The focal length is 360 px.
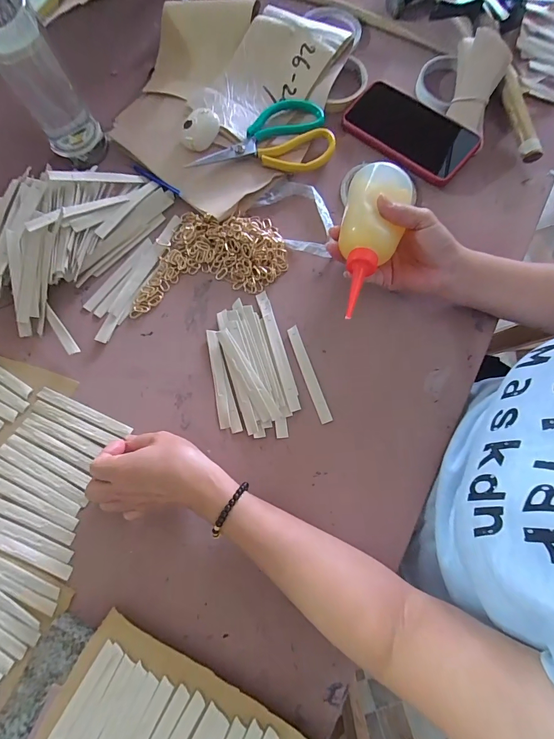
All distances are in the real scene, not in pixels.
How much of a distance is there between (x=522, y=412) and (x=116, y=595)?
0.407 meters

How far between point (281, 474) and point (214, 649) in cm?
17.3

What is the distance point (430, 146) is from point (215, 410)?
16.83 inches

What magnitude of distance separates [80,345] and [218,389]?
0.561 ft

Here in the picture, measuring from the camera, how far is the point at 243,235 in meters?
0.426

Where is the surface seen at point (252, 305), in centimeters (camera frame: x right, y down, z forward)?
(-2.9, -7.6, 42.3)

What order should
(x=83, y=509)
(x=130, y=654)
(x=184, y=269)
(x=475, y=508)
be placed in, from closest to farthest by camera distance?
1. (x=475, y=508)
2. (x=130, y=654)
3. (x=83, y=509)
4. (x=184, y=269)

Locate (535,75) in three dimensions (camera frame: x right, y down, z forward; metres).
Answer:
(0.348, -0.394, 0.481)

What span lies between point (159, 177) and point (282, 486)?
407 millimetres

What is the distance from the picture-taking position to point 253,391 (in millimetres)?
395

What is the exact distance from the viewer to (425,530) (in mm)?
371

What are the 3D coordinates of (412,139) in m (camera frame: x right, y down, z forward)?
(0.175, -0.297, 0.462)

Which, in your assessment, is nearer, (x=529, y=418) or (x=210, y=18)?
(x=529, y=418)

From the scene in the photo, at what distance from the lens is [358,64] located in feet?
1.624

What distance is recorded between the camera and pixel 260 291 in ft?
1.411

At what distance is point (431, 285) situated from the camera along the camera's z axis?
0.379 metres

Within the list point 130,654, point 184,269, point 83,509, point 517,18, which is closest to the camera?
point 130,654

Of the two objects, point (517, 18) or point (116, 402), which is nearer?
point (116, 402)

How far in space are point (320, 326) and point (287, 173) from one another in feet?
0.673

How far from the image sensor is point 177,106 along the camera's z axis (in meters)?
0.476

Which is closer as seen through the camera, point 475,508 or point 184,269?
point 475,508

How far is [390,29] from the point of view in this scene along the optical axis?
0.513m

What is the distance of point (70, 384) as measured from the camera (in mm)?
410
